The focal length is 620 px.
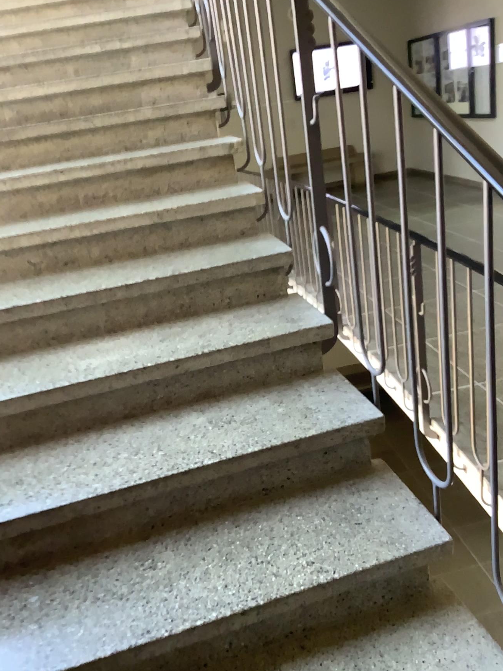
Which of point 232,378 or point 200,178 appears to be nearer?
point 232,378

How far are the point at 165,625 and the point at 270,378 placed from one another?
2.50 ft

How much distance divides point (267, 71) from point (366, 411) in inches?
43.6

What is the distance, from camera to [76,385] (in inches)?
65.6

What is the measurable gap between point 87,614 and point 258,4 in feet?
5.75

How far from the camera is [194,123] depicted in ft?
8.74

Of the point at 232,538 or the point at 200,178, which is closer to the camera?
the point at 232,538

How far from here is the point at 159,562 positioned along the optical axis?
1.41 m

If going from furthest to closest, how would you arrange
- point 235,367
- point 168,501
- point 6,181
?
point 6,181 > point 235,367 > point 168,501

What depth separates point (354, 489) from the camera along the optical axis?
157cm

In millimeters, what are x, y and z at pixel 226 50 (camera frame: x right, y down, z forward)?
(-99, -1131, 2461)

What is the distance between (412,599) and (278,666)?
0.33 m

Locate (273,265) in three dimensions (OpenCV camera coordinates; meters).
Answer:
(0.07, -0.23, 2.04)

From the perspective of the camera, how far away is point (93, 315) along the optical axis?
76.2 inches

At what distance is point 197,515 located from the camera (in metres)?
1.55

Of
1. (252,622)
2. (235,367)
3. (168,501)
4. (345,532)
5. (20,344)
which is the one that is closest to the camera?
(252,622)

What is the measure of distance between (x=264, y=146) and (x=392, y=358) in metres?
1.55

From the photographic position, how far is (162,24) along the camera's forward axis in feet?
10.6

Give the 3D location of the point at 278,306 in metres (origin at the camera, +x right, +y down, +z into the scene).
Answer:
(0.09, -0.09, 2.02)

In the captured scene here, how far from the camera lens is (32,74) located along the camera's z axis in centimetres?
291

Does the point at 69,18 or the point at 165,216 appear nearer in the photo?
the point at 165,216

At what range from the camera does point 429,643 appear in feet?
4.25

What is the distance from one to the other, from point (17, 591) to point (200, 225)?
4.31 feet
